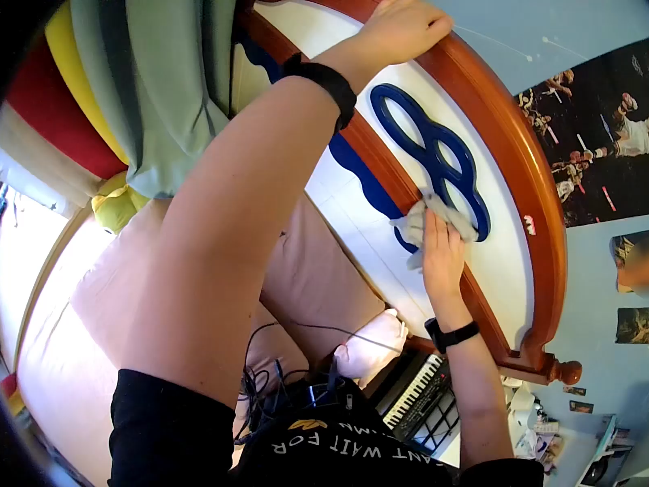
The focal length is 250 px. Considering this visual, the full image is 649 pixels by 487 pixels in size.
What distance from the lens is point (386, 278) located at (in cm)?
76.5

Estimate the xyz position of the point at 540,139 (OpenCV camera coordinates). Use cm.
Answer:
(35.7, -18.2, 27.3)

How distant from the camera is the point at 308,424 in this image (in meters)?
0.216

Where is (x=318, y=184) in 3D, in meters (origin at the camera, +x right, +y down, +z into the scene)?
(-0.019, -0.171, 0.708)

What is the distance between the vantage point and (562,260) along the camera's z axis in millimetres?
232

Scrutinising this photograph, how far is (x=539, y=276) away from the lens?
0.915 ft

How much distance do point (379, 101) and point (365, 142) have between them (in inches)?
3.42

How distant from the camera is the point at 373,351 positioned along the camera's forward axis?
0.725m

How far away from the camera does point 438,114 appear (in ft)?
0.914

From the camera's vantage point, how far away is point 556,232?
221 mm

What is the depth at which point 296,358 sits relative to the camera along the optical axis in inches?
26.27

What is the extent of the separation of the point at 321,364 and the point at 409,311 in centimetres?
34.5

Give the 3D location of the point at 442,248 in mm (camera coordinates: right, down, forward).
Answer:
(185, 8, 361)

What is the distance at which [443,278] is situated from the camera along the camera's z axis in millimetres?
360

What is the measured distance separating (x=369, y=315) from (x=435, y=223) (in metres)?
0.509
